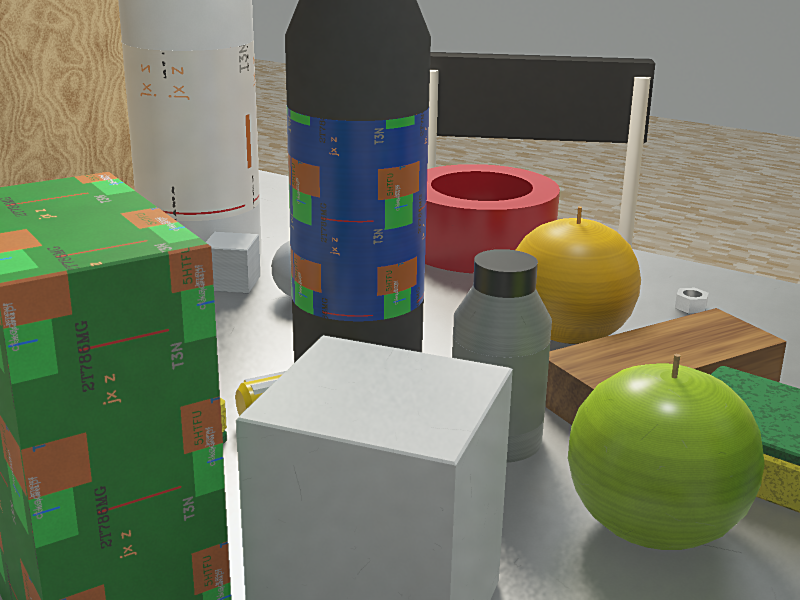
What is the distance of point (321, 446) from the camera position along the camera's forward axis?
342 millimetres

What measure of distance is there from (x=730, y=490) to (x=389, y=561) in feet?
0.489

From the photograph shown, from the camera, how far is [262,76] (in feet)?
19.556

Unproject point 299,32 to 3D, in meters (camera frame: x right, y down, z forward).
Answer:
(-0.050, -0.134, 0.521)

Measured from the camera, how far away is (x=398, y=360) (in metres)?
0.392

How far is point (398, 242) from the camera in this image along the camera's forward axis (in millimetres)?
555

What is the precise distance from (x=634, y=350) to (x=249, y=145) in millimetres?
310

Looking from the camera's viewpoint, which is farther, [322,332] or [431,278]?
[431,278]

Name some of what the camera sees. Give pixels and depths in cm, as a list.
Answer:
- box [374,477]: 33.9 cm
- nut [691,300]: 67.8 cm

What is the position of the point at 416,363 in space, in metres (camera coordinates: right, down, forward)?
(0.006, 0.024, 0.389)

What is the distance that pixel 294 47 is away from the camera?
0.524m

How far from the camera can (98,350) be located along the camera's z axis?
1.018 ft

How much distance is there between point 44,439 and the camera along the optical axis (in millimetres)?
311

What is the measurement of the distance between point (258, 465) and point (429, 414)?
6.1cm

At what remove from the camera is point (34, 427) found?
1.009 feet

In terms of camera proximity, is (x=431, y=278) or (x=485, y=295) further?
(x=431, y=278)

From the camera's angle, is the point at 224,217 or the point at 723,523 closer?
the point at 723,523

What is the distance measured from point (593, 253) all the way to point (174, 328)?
331 millimetres
